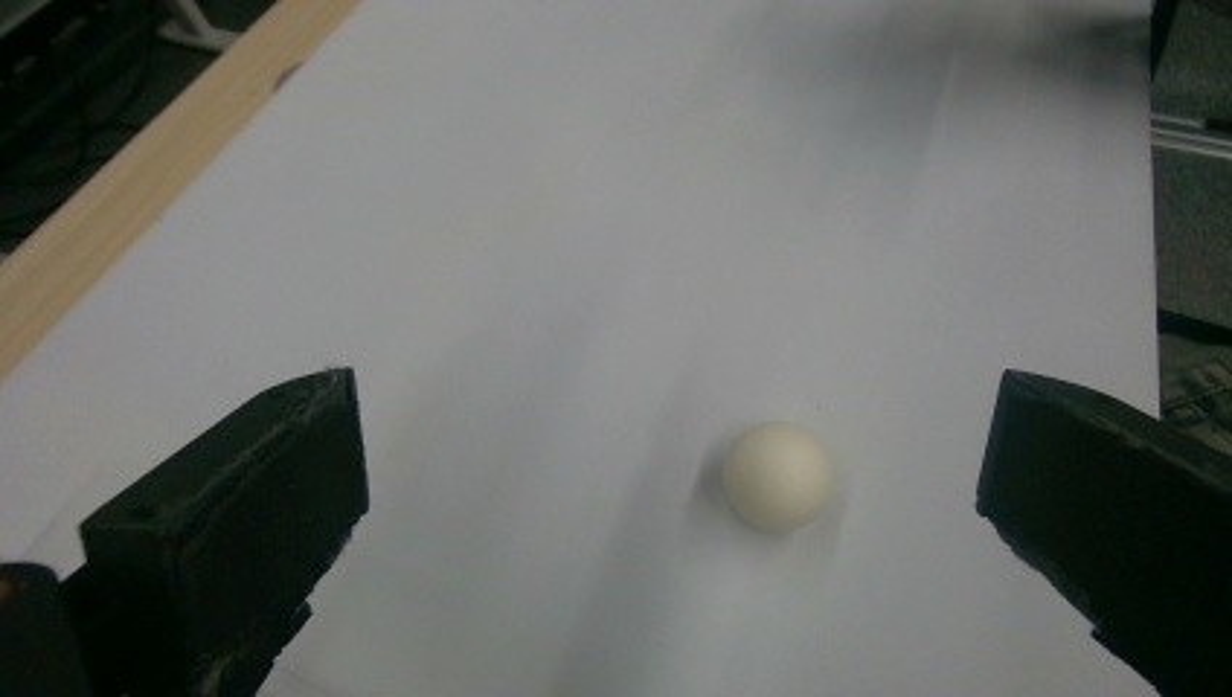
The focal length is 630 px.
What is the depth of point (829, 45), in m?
0.397
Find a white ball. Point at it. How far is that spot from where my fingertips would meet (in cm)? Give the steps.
Where the fingertips would meet: at (669, 390), depth ~ 11.4 cm
White ball: at (780, 477), depth ~ 22.3 cm
Ahead = object depth - fingertip depth = 22.3 - 11.4 = 10.9 cm
Right of the fingertips ~ 4.8 cm
Down from the fingertips ~ 3.8 cm
Straight-line distance = sqrt(ahead**2 + right**2 + down**2) = sqrt(10.9**2 + 4.8**2 + 3.8**2) = 12.5 cm
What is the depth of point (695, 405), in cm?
27.9
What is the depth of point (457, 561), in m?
0.253
